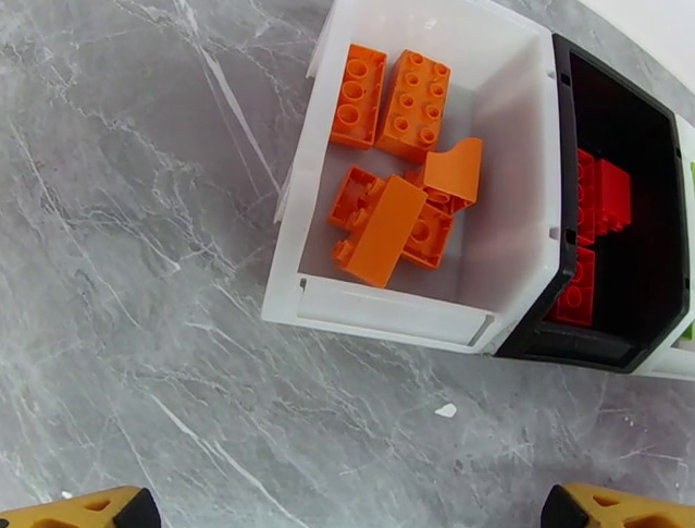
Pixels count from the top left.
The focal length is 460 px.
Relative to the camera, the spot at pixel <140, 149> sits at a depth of 22.2 cm.
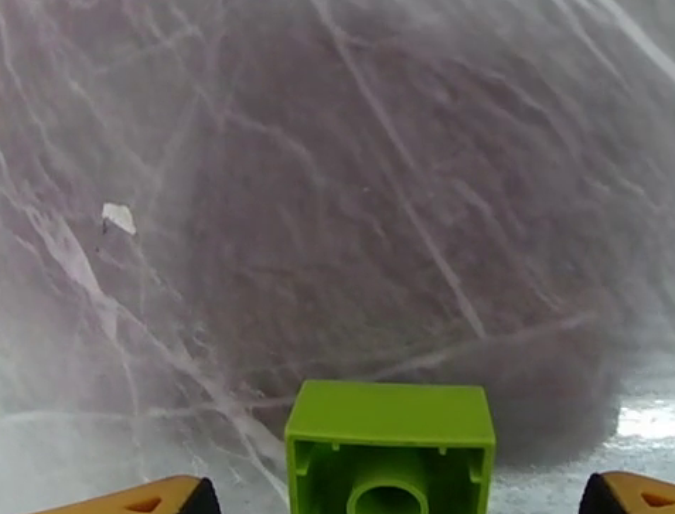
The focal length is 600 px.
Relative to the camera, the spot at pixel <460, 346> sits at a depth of 10.4 cm.
